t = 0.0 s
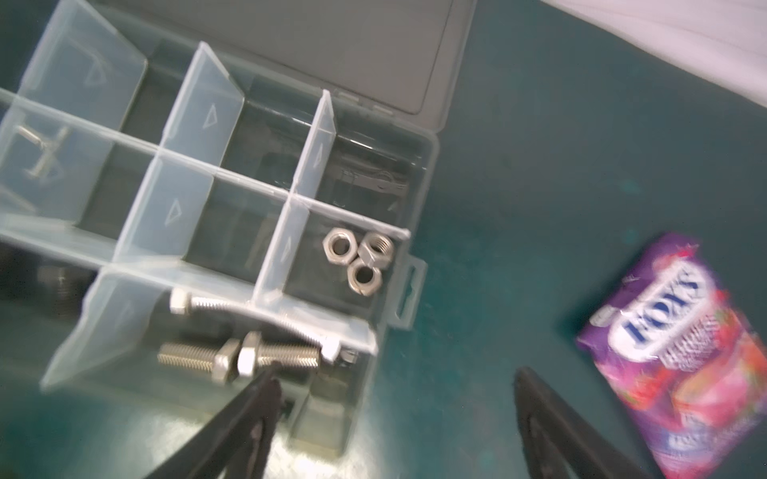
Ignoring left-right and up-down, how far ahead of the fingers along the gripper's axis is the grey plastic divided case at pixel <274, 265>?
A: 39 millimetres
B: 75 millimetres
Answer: B
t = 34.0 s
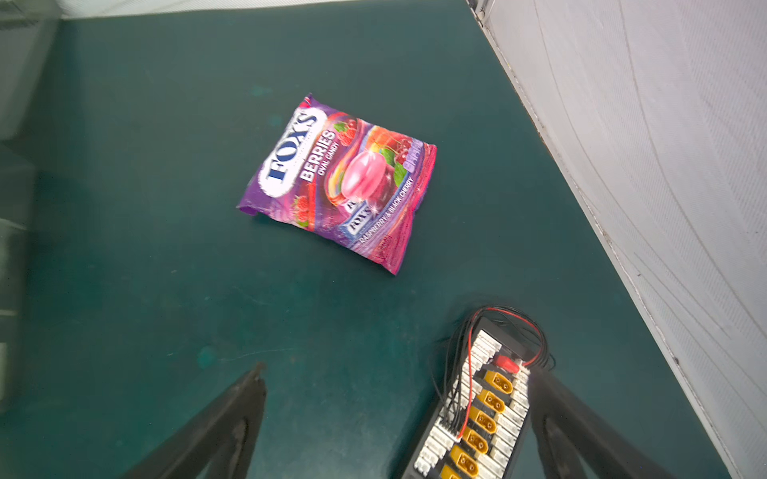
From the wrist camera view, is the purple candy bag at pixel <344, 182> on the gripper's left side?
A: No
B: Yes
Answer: B
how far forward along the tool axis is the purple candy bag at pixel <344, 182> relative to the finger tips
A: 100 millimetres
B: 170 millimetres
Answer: B
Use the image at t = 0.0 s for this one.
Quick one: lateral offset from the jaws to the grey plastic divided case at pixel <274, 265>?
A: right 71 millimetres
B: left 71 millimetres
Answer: B
